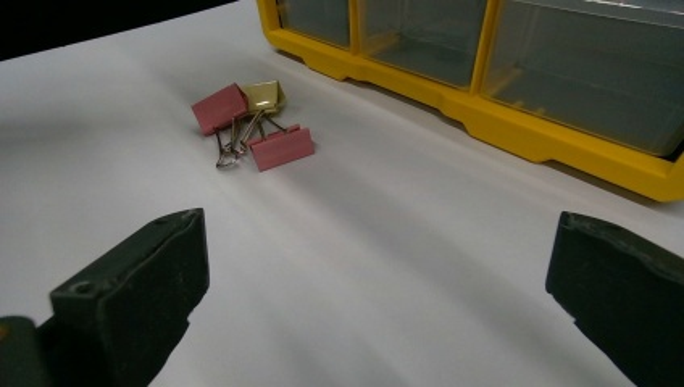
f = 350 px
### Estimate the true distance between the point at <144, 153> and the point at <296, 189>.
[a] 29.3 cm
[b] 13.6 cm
b

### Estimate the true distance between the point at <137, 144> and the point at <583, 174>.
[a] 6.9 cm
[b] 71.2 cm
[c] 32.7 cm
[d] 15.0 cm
c

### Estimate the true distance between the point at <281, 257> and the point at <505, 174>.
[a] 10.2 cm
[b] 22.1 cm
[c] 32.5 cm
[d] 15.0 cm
d

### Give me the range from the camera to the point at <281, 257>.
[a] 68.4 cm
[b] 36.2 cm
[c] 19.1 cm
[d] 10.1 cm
c

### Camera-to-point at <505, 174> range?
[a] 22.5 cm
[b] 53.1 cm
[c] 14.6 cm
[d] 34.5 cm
a

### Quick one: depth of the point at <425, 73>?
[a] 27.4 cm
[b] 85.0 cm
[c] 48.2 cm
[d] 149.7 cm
a

